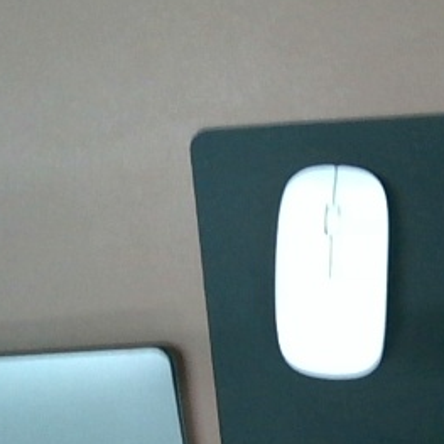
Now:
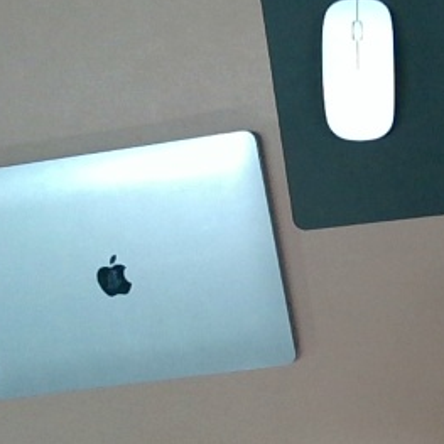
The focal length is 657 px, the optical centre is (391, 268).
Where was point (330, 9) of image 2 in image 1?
[294, 179]
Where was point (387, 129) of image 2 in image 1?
[372, 364]
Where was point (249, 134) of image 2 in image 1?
[160, 352]
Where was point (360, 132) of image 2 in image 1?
[330, 365]
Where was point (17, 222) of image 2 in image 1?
out of view
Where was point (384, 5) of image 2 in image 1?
[376, 180]
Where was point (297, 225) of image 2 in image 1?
out of view
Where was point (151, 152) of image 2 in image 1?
[12, 368]
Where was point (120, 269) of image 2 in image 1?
out of view
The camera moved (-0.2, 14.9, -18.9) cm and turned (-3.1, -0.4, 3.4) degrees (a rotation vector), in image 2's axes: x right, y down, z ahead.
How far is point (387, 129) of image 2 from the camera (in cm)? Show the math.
In image 1: (372, 364)
Lens distortion: small
Corrected for the turn = (372, 364) rotated by (3.1, 0.4, -3.4) degrees = (381, 329)
Parallax in y = 329 − 129 = 200 px
Pixels from centre = 329 − 268 = 61 px
Depth = (focal length × move down − pixels from centre × move ahead) / parallax = (657 × 14.9 − 61 × (-18.9)) / 200 = (9789.3 − (-1152.9)) / 200 = 10942.2 / 200 = 54.7 cm
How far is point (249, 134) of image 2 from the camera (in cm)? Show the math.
In image 1: (160, 352)
Lens distortion: small
Corrected for the turn = (160, 352) rotated by (3.1, 0.4, -3.4) degrees = (171, 329)
Parallax in y = 329 − 134 = 195 px
Pixels from centre = 329 − 268 = 61 px
Depth = (focal length × move down − pixels from centre × move ahead) / parallax = (657 × 14.9 − 61 × (-18.9)) / 195 = (9789.3 − (-1152.9)) / 195 = 10942.2 / 195 = 56.1 cm
